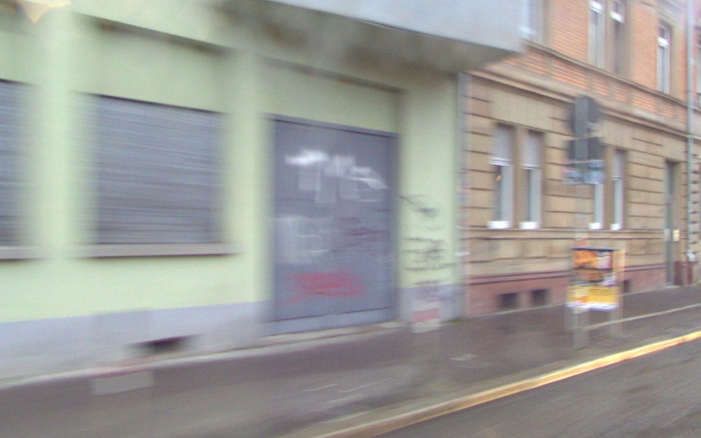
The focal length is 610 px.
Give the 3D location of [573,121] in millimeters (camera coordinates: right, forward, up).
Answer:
(3376, 9543, 1431)

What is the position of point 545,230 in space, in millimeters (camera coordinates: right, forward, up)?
(3856, 12391, -225)

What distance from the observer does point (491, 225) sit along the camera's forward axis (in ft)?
36.3

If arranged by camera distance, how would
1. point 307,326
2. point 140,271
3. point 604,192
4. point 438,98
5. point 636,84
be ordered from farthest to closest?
point 636,84, point 604,192, point 438,98, point 307,326, point 140,271

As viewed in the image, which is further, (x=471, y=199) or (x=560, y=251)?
(x=560, y=251)

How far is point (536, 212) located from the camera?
1261 centimetres

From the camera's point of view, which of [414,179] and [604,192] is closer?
[414,179]

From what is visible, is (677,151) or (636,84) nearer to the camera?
(636,84)

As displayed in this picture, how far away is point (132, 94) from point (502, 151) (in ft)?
23.8

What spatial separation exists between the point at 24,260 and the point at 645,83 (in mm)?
14593

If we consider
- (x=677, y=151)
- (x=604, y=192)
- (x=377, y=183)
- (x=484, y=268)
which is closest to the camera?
(x=377, y=183)

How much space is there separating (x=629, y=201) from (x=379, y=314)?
8804 millimetres

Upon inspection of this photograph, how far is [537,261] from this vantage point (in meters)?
12.1

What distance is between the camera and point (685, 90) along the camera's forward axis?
693 inches

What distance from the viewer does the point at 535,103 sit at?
39.8ft

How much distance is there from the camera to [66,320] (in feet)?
19.7

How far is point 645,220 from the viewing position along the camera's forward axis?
15574 millimetres

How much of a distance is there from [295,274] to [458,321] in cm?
312

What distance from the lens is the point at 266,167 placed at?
769 cm

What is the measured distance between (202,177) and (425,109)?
4.08 meters

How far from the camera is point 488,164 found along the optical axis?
11.0m

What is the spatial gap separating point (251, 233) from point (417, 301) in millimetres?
3250

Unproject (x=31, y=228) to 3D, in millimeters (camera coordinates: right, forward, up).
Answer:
(-3179, 5920, -97)
